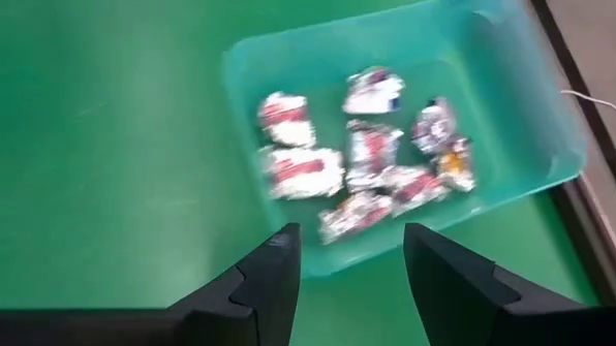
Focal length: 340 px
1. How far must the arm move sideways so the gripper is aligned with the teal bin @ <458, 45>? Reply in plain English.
Measured sideways from the fingers, the position of the teal bin @ <458, 45> is 8.4 cm to the right.
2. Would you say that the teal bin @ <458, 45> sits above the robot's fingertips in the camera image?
Yes.
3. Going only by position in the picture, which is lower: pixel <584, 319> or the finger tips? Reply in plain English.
Pixel <584, 319> is lower in the picture.
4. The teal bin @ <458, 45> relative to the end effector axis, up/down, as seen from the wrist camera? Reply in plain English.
The TCP, moving up or down in the tool frame to center on the teal bin @ <458, 45>, needs to go 6.5 cm up.
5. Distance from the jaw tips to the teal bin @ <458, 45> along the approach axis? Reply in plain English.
The forward distance from the fingertips along the gripper's axis to the teal bin @ <458, 45> is 17.1 cm.
